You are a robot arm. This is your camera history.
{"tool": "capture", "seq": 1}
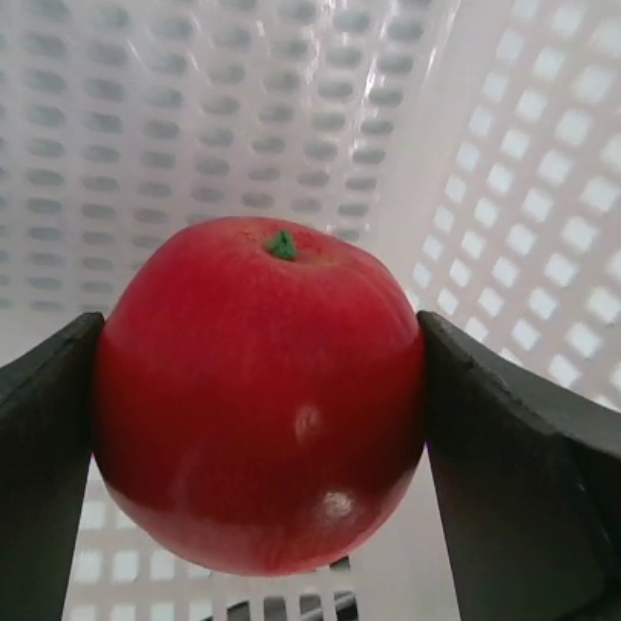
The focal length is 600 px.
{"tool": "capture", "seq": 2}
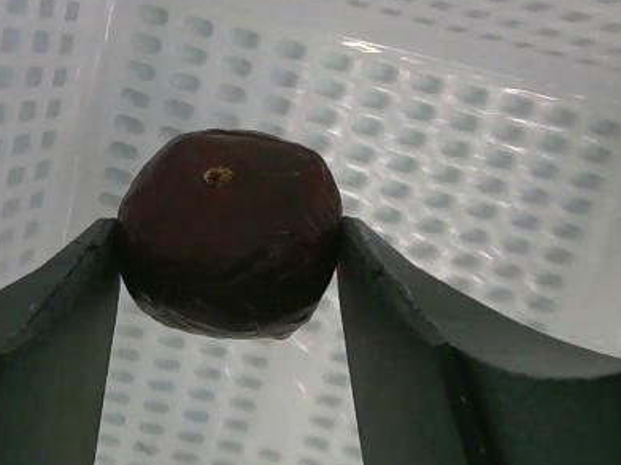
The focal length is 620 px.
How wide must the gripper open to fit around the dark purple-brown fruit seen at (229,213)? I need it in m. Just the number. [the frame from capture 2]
0.050

